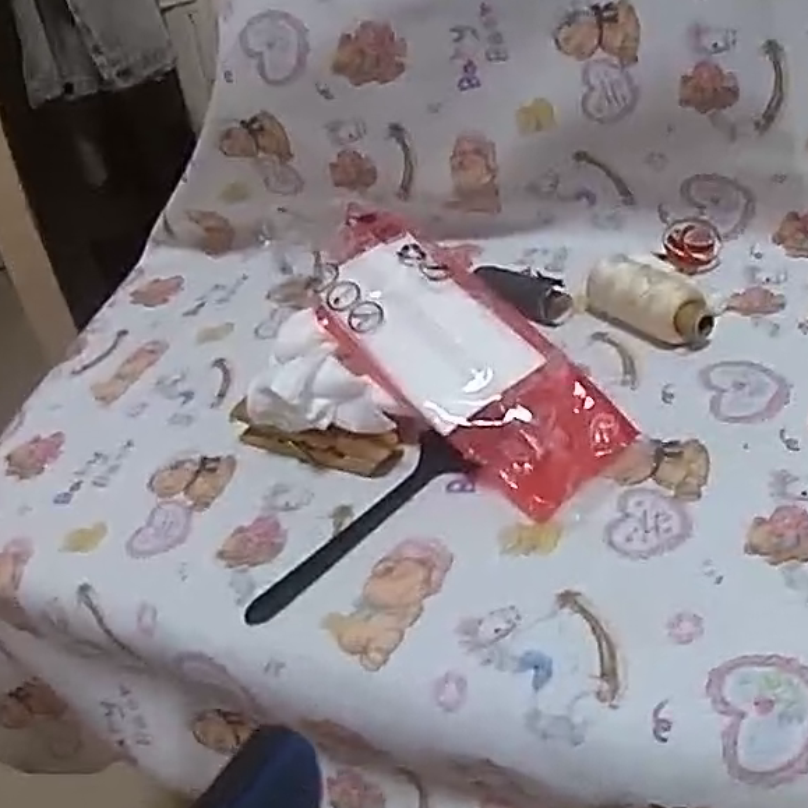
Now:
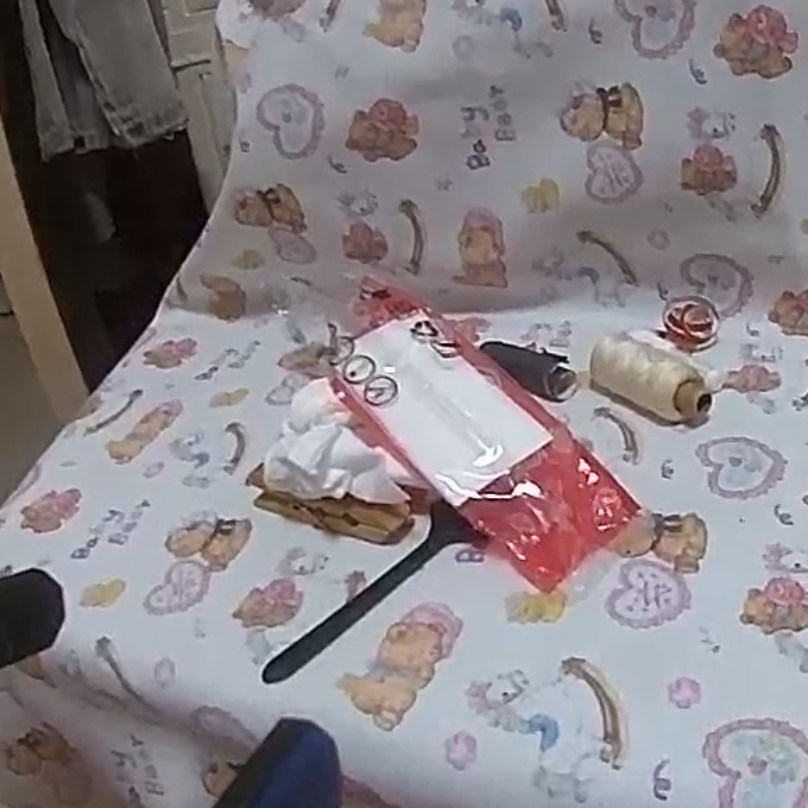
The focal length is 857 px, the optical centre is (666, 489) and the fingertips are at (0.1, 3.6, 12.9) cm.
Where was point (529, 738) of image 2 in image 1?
[522, 678]
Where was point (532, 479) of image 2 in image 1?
[524, 404]
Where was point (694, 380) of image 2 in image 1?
[695, 302]
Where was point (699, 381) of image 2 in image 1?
[701, 303]
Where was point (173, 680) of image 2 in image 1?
[156, 625]
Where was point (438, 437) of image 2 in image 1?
[427, 363]
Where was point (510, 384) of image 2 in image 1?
[502, 308]
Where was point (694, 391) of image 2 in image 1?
[695, 313]
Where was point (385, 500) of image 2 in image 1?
[372, 429]
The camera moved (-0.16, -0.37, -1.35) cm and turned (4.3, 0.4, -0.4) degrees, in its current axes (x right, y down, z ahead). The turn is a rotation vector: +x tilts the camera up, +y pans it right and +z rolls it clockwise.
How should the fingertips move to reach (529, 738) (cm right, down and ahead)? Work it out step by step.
In image 1: (522, 678)
Lens distortion: too large to triangulate
Depth ≈ 22.4 cm
Right of the camera ≈ -3.7 cm
Down from the camera ≈ 6.8 cm
Offset = (right, down, depth) − fingertips = (-3.7, 6.8, 22.4) − (0.1, 3.6, 12.9) = (-3.8, 3.2, 9.5) cm
Would closing now pinch that exact spot? no
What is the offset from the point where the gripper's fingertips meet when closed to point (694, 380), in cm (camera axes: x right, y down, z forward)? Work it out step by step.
In image 1: (695, 302)
Lens distortion: too large to triangulate
Depth ≈ 33.0 cm
Right of the camera = (x − centre x) × depth ÷ focal length = (694 − 666) × 33.0 ÷ 857 = 1.1 cm
Down from the camera = (y − centre y) × depth ÷ focal length = (380 − 489) × 33.0 ÷ 857 = -4.2 cm
Offset = (right, down, depth) − fingertips = (1.1, -4.2, 33.0) − (0.1, 3.6, 12.9) = (1.0, -7.8, 20.1) cm
Would closing now pinch that exact spot? no
